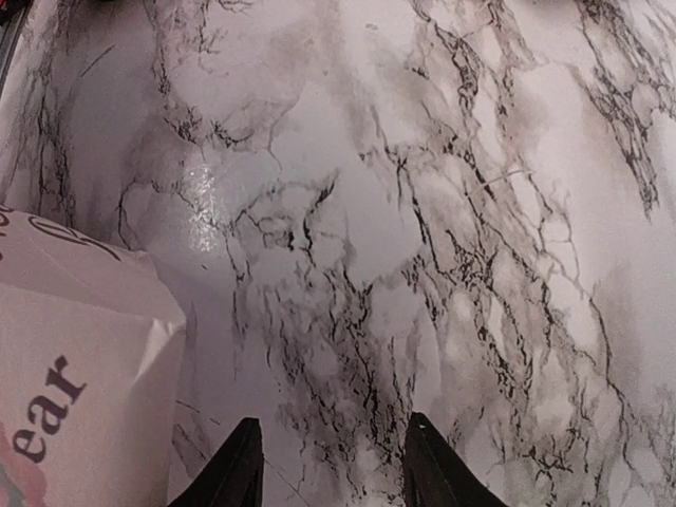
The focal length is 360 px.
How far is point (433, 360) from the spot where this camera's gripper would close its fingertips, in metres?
0.05

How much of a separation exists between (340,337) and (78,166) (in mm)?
159

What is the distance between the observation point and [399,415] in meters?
0.12

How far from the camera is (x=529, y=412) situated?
113mm

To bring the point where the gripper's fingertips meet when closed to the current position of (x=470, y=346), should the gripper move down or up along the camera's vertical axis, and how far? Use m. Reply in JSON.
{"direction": "up", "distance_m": 0.018}

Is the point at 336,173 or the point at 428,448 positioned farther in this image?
the point at 336,173

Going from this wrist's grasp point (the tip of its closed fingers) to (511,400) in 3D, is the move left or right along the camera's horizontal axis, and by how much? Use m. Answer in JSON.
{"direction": "right", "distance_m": 0.066}

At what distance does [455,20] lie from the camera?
132 mm

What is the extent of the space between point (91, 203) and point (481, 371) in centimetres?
18.8

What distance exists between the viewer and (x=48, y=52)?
180 millimetres

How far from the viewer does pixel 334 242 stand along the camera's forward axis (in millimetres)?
131

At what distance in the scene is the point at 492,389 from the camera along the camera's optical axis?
116mm

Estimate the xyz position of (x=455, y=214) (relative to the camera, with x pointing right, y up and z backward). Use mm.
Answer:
(45, 13, -125)

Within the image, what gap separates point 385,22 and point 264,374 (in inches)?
6.08

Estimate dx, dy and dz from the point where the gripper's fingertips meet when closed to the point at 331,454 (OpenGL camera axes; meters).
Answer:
(0.000, -0.025, -0.030)

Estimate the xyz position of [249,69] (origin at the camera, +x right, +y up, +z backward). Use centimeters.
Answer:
(-3.5, 8.0, -14.5)

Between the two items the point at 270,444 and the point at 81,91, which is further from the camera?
the point at 81,91

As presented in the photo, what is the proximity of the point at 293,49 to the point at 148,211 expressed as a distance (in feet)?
0.31

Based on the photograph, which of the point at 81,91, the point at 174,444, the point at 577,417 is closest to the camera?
the point at 577,417

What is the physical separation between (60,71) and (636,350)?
1.128 feet

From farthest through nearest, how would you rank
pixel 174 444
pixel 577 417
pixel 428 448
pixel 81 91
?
1. pixel 81 91
2. pixel 174 444
3. pixel 577 417
4. pixel 428 448

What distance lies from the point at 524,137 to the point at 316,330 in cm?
10.8

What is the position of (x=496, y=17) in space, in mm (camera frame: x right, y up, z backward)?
(76, 105, -129)

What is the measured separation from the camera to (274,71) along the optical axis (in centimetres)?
14.3

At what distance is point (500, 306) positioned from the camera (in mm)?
119

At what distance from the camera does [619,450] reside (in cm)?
10.3
